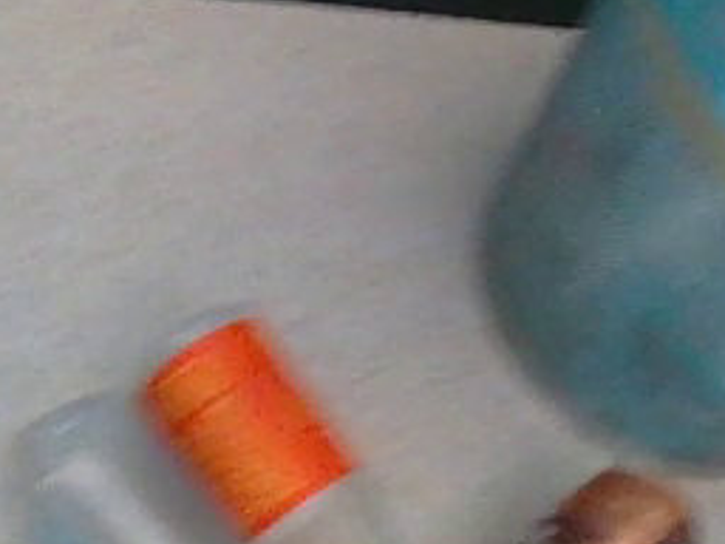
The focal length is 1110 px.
Does the orange label at (227, 409) measure wider than 2 centimetres across? Reply YES or NO. YES
Need the orange label at (227, 409)'s length. Use cm. Number only. 7.4
